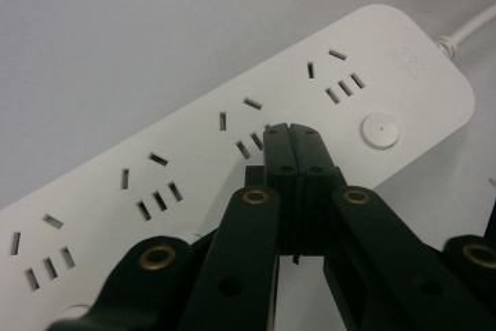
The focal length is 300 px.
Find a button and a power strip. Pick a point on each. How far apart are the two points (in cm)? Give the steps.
Button: pixel (379, 131), depth ≈ 11.5 cm
Power strip: pixel (204, 145), depth ≈ 11.4 cm
Gap across the image ≈ 6.7 cm
Depth gap = 11.5 − 11.4 = 0.1 cm
Total distance = √(gap across the image² + depth gap²) = √(6.7² + 0.1²) = 6.7 cm
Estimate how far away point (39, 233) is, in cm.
10.4
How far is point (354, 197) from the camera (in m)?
0.07
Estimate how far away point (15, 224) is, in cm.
10.5
